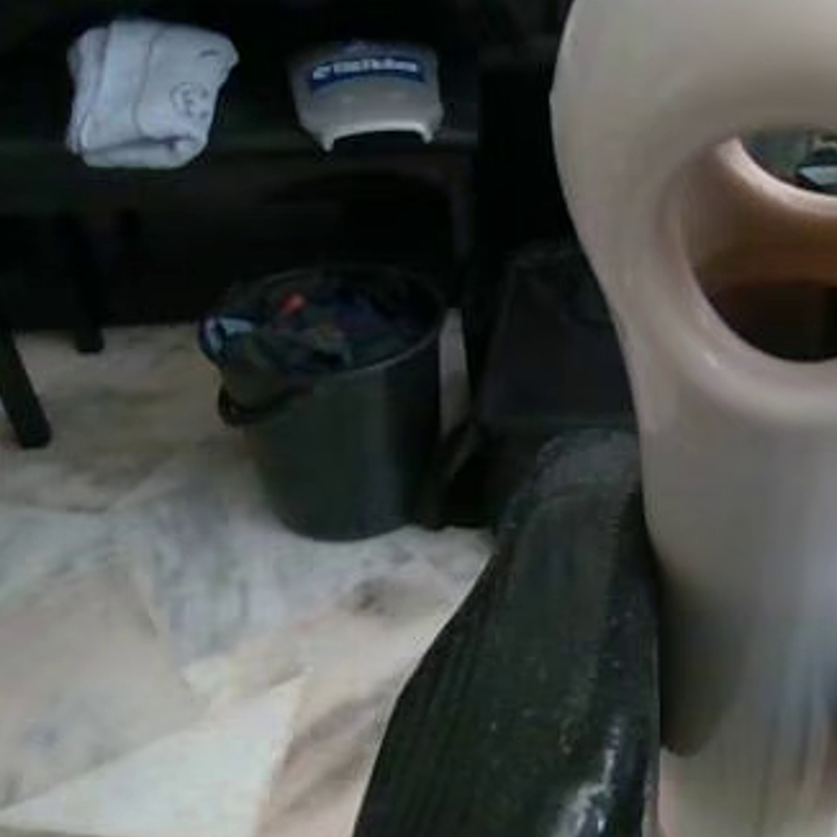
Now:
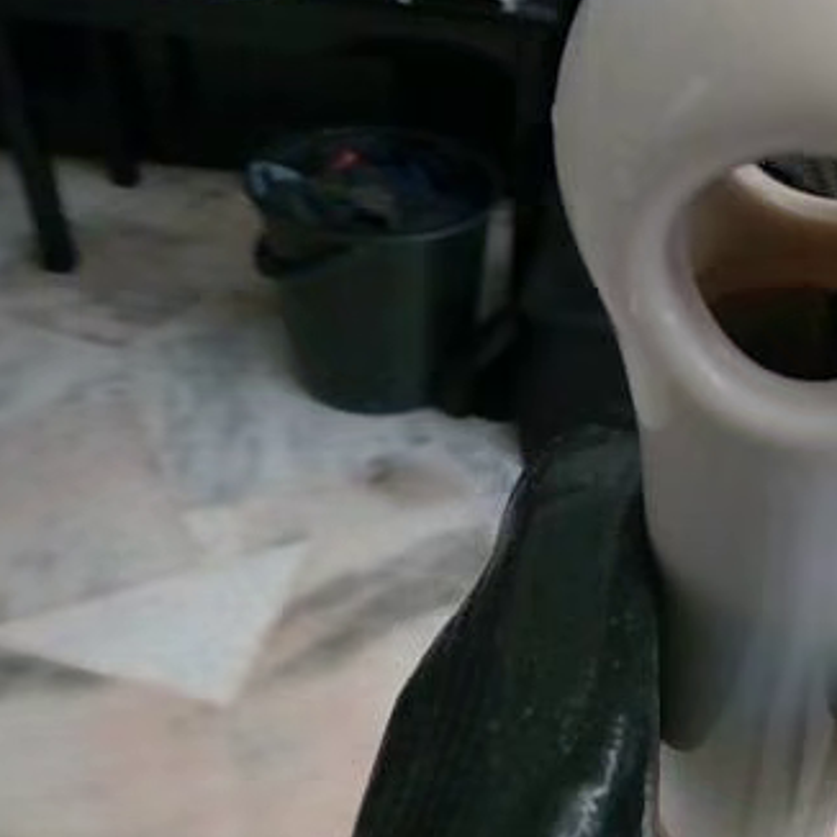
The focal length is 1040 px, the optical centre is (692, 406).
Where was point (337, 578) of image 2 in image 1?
[337, 708]
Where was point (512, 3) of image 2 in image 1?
[429, 134]
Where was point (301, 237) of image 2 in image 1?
[261, 384]
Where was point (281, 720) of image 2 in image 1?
out of view
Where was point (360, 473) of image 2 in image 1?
[347, 601]
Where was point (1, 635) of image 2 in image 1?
[15, 816]
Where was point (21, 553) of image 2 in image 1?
[27, 731]
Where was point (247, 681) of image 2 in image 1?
[259, 824]
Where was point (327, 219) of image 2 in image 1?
[281, 363]
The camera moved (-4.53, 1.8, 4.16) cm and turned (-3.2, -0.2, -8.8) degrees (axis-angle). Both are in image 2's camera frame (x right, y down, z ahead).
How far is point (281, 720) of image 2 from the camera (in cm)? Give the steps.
Match in image 1: out of view, so can't triangulate
Estimated depth ≈ 91.1 cm
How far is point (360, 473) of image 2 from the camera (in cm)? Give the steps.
Match in image 1: (347, 601)
Lens distortion: small
Corrected for the turn = (347, 601) rotated by (3.2, 0.2, 8.8) degrees = (332, 487)
Disparity in x = 332 − 360 = -28 px
Pixels from centre = 332 − 692 = -360 px
Depth = (focal length × move right − pixels from centre × move ahead) / disparity = (1040 × (-4.53) − (-360) × 4.16) / (-28) = (-4711.2 − (-1497.6)) / (-28) = -3213.6 / (-28) = 114.8 cm
